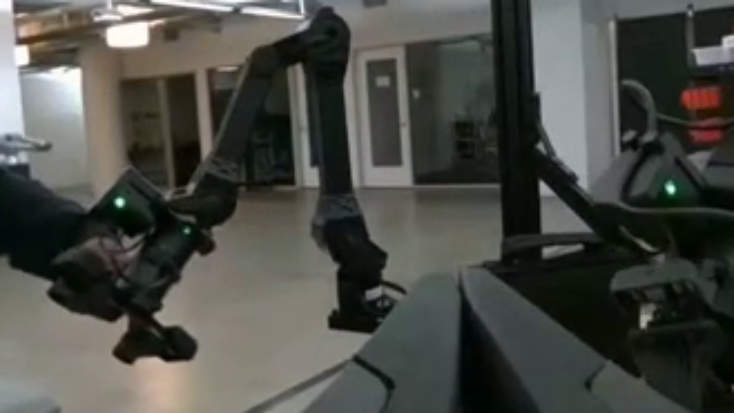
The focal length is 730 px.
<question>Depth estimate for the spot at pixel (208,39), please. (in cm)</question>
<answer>509 cm</answer>
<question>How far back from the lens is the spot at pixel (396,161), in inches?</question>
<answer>203 in</answer>
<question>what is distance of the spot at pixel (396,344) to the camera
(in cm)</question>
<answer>8 cm</answer>
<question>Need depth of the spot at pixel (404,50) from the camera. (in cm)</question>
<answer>507 cm</answer>
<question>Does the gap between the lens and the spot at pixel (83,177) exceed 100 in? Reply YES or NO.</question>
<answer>YES</answer>
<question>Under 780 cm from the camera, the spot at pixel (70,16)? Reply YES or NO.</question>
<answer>YES</answer>
